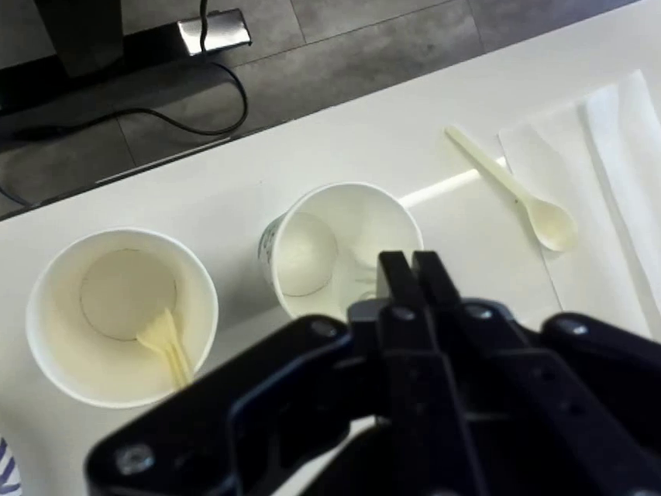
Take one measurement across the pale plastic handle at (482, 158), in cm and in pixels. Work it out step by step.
Actual span ≈ 9.0 cm
Endpoints: (446, 126), (529, 200)
Span in the image = √((529 - 446)² + (200 - 126)²) = 111 px
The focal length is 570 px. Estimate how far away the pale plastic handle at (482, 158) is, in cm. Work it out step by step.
Distance from the camera = focal length · actual span / span in the image = 570 · 9.0 / 111 = 46.2 cm
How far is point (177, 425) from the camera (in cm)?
9.3
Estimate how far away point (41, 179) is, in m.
1.119
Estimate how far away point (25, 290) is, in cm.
36.1
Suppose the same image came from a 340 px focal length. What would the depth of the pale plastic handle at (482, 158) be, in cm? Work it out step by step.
Distance from the camera = focal length · actual span / span in the image = 340 · 9.0 / 111 = 27.6 cm
